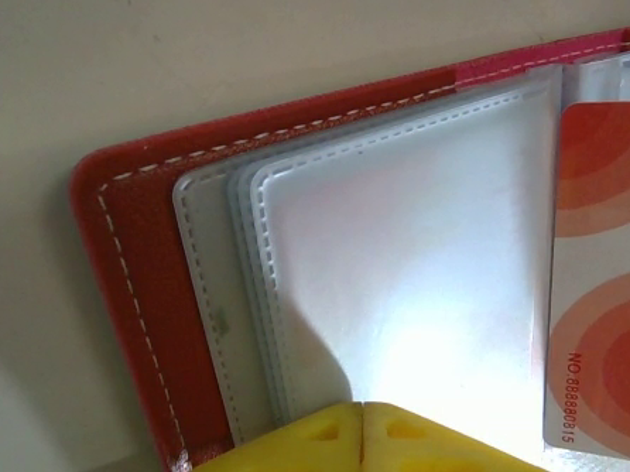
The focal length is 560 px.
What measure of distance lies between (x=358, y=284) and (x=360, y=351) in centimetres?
1.2

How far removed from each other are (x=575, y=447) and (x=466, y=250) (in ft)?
0.206

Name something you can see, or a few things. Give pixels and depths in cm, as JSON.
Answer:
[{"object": "desk", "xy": [253, 0], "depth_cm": 7.2}, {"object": "open card holder", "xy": [134, 255], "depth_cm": 7.3}]

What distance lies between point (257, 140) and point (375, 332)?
1.45 inches

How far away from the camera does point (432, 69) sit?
88 millimetres

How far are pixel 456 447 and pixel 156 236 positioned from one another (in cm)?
4.8

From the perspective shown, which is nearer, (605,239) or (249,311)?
(249,311)

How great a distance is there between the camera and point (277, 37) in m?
0.075

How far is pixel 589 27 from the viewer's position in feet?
0.333

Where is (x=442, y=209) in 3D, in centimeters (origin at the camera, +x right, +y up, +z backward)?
(2.1, 0.4, -9.0)

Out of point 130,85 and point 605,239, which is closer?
point 130,85

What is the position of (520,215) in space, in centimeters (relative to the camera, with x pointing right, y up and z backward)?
(3.8, 0.4, -9.9)

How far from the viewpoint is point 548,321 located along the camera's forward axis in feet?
0.376

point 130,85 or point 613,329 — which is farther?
point 613,329

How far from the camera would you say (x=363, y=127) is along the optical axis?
0.269 ft

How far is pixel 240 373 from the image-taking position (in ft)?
0.274

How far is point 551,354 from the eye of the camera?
11.7 cm

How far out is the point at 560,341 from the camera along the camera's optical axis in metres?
0.115
